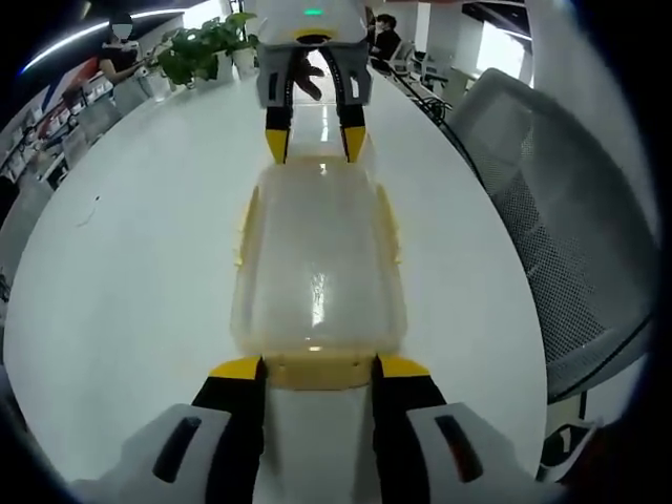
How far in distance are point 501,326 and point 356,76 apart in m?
0.244

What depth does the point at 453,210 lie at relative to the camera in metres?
0.196

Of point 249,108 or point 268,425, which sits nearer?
point 268,425

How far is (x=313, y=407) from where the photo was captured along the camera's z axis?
109mm

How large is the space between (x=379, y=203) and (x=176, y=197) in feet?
0.725

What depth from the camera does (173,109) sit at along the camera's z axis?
0.437 meters

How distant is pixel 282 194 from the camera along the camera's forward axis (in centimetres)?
18.1

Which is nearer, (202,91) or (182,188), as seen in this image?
(182,188)

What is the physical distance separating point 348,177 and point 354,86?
0.291ft

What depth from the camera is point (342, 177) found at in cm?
19.5

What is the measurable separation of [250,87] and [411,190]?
21.21 inches

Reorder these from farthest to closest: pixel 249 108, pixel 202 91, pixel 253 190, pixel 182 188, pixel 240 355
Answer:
pixel 202 91, pixel 249 108, pixel 182 188, pixel 253 190, pixel 240 355

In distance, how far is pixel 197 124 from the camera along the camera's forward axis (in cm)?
32.5

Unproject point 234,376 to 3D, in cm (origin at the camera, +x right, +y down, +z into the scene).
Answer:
(-4.4, 5.5, 8.3)

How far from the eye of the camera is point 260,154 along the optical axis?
241 millimetres

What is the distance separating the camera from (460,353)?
0.125 m

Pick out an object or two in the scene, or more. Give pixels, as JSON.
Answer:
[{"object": "clear plastic food container", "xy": [318, 261]}, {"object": "white table", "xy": [126, 273]}]

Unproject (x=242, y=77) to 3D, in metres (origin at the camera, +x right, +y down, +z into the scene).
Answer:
(-0.308, -0.608, 0.539)
